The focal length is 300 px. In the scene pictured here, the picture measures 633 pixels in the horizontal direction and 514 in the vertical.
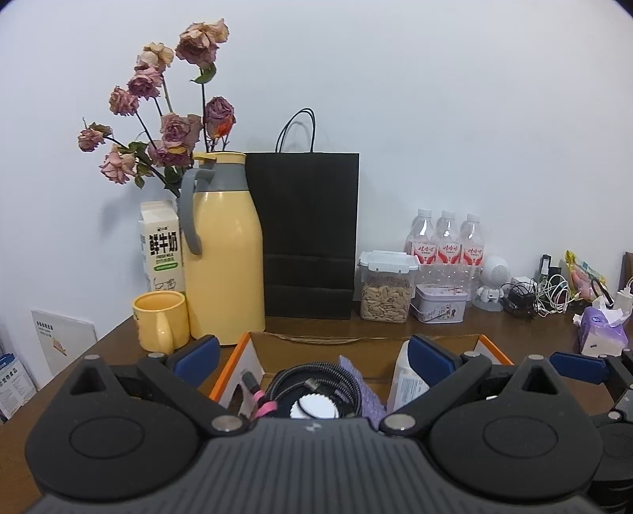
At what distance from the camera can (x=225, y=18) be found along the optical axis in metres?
0.535

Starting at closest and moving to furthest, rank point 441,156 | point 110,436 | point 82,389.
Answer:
point 110,436 < point 82,389 < point 441,156

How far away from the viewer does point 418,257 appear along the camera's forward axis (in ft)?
2.019

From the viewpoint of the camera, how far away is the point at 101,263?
0.704m

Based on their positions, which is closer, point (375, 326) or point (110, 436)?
point (110, 436)

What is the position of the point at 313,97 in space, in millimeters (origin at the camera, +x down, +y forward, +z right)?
(-374, 590, -1)

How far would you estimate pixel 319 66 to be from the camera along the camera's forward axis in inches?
22.41

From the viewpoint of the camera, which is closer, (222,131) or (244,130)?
(222,131)

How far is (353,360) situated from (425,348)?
0.884 feet

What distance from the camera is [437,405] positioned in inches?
2.58

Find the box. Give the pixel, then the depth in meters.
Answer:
(491, 348), 0.324 meters

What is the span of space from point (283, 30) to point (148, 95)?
380 millimetres

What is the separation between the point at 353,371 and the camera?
0.978 ft

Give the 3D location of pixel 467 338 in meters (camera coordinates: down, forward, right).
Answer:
(0.102, 0.359, 0.211)

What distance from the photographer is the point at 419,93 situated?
573 mm

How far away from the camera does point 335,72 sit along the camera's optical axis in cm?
57.2

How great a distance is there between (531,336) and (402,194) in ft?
1.403
